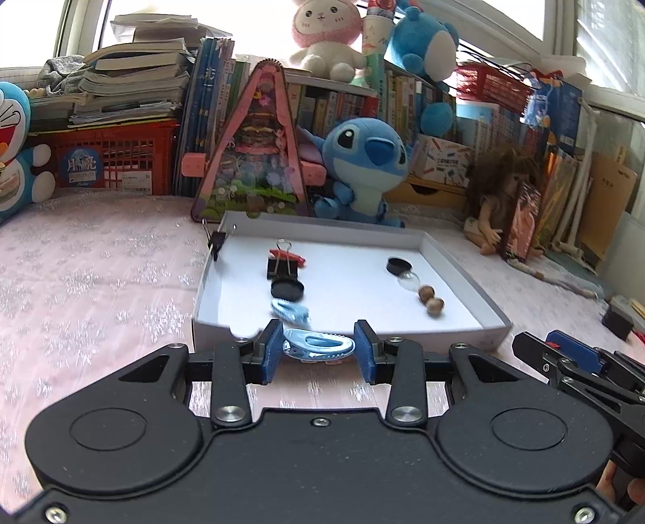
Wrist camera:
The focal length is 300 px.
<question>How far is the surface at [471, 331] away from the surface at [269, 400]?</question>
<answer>187 millimeters</answer>
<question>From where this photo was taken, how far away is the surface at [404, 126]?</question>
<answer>612 millimeters</answer>
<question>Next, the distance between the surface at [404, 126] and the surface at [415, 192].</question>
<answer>153 millimeters</answer>
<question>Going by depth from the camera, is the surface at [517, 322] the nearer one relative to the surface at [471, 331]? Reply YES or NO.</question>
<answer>NO</answer>
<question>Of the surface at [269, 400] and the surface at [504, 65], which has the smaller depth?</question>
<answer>the surface at [269, 400]</answer>
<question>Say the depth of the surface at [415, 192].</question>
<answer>611 millimeters</answer>
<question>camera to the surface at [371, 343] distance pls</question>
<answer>110 millimeters</answer>
